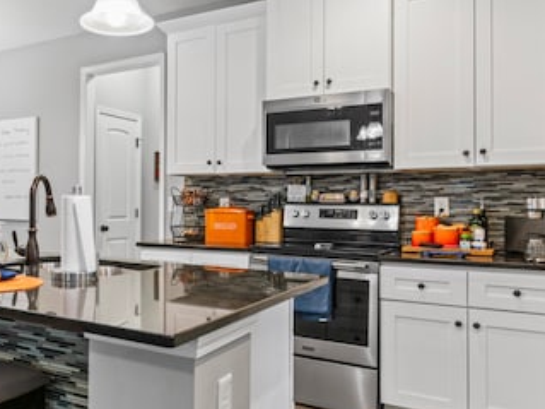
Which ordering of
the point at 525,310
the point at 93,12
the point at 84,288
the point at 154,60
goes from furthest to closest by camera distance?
the point at 154,60 → the point at 525,310 → the point at 93,12 → the point at 84,288

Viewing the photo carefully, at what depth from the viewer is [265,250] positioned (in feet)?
11.6

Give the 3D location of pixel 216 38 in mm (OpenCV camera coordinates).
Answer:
(-422, -1201, 4049)

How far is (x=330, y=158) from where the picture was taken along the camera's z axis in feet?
11.6

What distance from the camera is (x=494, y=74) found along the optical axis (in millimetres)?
3307

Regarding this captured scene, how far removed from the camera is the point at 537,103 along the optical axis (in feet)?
10.6

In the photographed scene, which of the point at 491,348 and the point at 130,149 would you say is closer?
the point at 491,348

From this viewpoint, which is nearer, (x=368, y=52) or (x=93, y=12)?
(x=93, y=12)

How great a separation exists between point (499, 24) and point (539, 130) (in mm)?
609

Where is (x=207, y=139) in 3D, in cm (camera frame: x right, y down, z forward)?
(-49, -48, 408)

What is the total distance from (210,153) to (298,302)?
132 cm

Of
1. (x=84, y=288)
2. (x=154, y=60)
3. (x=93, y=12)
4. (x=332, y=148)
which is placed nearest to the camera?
(x=84, y=288)

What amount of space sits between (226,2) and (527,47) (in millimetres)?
2149

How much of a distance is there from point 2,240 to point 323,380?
207cm

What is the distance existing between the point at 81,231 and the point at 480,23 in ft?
8.27

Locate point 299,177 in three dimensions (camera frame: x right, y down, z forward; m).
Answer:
(0.17, -0.19, 4.04)

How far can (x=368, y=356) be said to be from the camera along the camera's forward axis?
10.7 feet

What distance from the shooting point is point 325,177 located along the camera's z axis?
157 inches

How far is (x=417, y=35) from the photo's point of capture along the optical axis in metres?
3.46

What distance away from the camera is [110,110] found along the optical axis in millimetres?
5242

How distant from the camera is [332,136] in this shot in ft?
11.6

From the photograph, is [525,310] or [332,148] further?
[332,148]

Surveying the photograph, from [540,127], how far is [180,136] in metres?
2.26
